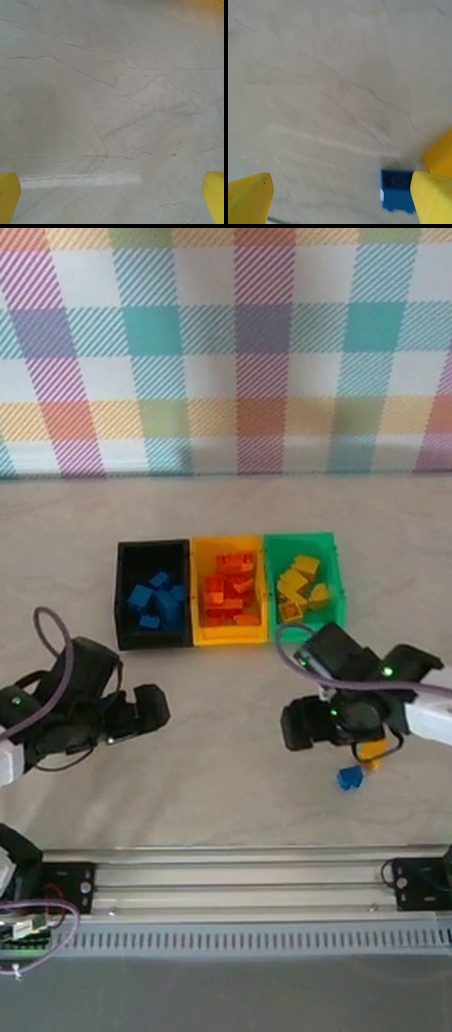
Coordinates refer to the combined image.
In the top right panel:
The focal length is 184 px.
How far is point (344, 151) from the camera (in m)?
0.182
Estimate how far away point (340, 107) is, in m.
0.173
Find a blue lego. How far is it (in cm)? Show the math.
Position in the image: (396, 189)
Opposite edges: (397, 170), (397, 210)
Size in the image = 210 - 170 = 40 px
Actual size ≈ 3.3 cm
Depth = focal length × actual size / size in the image = 184 × 3.3 / 40 = 15.2 cm
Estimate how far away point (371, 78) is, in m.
0.162
